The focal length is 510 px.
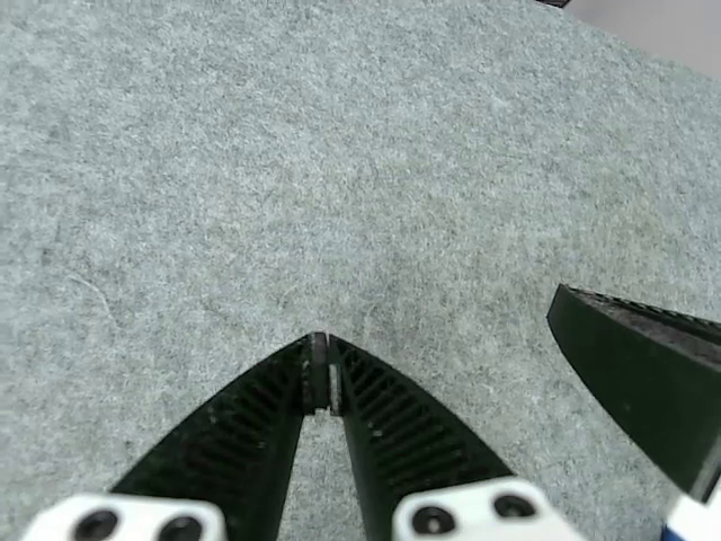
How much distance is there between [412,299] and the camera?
28.4 centimetres

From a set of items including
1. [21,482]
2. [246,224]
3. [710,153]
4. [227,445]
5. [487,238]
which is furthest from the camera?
[710,153]

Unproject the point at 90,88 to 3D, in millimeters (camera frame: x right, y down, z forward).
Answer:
(-127, -87, 256)

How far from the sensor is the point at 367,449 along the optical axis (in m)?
0.096

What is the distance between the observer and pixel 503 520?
0.242 ft

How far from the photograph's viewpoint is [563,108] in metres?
0.369

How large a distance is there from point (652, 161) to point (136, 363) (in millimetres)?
378

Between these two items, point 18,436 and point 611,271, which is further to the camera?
point 611,271

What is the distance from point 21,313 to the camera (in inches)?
8.56

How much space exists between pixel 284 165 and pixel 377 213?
59mm

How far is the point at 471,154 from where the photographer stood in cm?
32.8

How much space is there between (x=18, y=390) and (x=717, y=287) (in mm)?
433

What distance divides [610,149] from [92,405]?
0.364 metres

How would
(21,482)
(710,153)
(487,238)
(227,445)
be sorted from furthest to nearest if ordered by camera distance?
(710,153)
(487,238)
(21,482)
(227,445)

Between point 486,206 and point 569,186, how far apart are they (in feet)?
0.240

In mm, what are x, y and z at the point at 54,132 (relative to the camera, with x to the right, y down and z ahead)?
(-139, -63, 244)

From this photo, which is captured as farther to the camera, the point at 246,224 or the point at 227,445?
the point at 246,224

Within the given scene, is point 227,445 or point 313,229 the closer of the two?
point 227,445

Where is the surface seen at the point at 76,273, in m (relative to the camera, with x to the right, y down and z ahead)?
(-0.121, 0.004, 0.229)

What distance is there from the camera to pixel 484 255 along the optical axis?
0.309m

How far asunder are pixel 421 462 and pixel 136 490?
0.155 ft

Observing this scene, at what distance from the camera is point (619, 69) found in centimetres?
40.4

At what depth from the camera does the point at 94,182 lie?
9.58 inches
